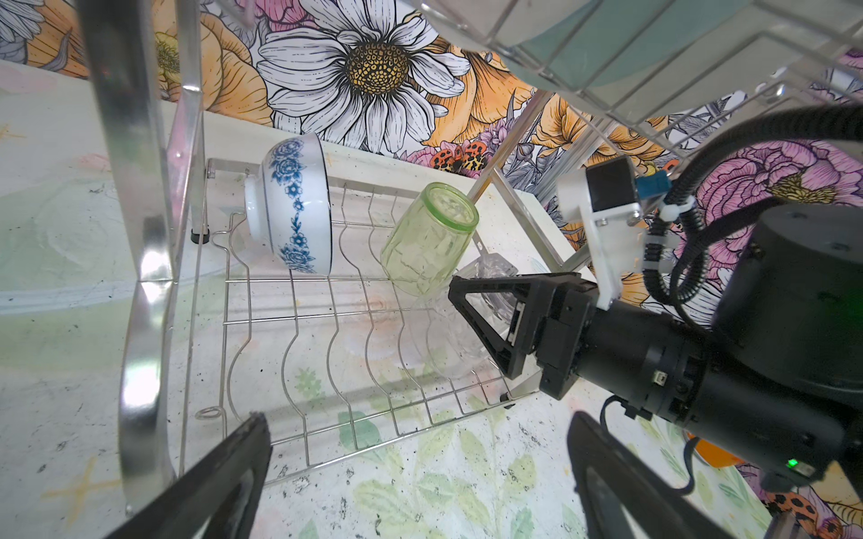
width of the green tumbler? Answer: 7.0 centimeters
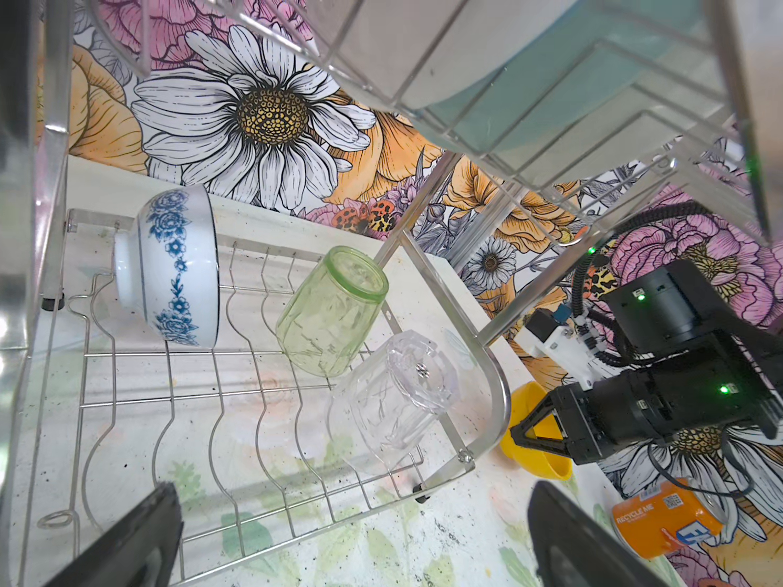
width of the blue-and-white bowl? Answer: 6.8 centimeters
